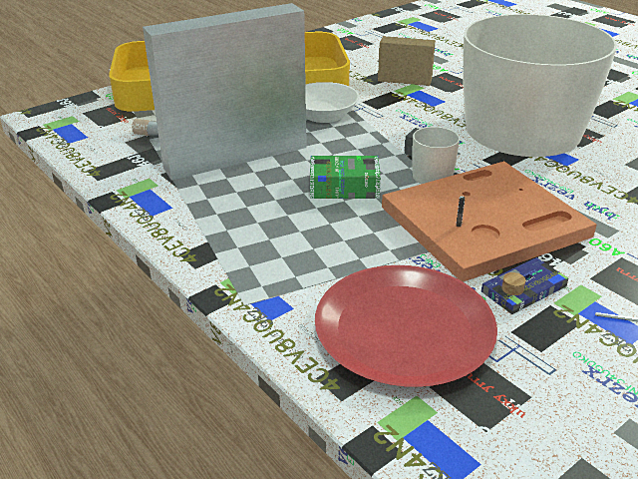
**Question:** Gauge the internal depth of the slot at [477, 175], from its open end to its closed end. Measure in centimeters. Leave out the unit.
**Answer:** 0.9

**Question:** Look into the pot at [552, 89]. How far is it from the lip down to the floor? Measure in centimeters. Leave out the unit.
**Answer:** 12.7

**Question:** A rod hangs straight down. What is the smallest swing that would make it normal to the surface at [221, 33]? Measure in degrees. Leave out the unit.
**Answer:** 90

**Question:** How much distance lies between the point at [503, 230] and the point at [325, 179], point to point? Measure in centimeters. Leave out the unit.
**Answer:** 21.0

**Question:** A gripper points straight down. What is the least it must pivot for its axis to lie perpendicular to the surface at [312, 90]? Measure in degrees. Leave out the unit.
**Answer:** 55

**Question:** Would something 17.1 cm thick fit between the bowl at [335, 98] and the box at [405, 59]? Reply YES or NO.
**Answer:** NO

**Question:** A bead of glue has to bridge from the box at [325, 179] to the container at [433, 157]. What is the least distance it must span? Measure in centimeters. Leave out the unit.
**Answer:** 4.2

